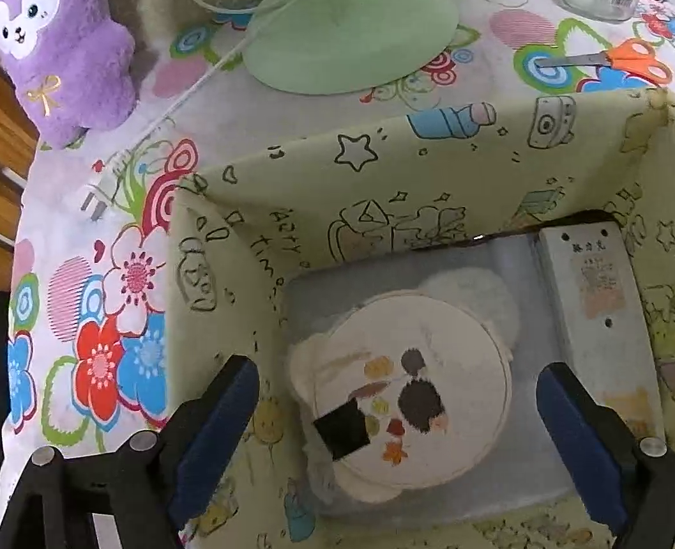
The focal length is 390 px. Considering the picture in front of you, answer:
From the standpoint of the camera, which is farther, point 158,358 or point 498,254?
point 158,358

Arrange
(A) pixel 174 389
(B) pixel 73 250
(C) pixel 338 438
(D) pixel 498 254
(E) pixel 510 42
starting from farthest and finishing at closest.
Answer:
1. (B) pixel 73 250
2. (E) pixel 510 42
3. (D) pixel 498 254
4. (C) pixel 338 438
5. (A) pixel 174 389

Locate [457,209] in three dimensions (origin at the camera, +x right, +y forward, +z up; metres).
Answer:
(0.048, 0.152, 0.026)

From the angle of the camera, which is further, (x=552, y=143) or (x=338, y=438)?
(x=338, y=438)

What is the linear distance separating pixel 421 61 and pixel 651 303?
216 millimetres

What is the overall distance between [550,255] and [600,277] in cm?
2.8

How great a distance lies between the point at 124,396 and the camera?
0.711ft

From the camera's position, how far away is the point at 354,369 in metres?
0.144

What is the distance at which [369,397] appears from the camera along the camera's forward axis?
0.139 meters

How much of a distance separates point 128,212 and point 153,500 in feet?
0.817

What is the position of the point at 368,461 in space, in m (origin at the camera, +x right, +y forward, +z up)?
(0.010, 0.132, -0.069)

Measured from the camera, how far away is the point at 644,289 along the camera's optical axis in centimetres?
14.3

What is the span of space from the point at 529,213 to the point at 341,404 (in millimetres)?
115

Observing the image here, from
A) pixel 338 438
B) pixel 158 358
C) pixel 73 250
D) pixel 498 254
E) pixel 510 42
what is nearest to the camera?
pixel 338 438

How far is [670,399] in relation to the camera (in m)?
0.124

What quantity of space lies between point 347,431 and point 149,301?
0.529 ft

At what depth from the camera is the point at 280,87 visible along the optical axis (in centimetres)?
26.2

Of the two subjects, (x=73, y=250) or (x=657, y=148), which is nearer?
(x=657, y=148)

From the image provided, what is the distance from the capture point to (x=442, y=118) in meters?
0.112

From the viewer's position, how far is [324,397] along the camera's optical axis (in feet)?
0.472

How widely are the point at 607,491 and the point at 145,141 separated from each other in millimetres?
344

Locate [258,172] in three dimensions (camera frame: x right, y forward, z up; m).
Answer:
(-0.026, 0.124, 0.033)

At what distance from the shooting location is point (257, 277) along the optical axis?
163 mm
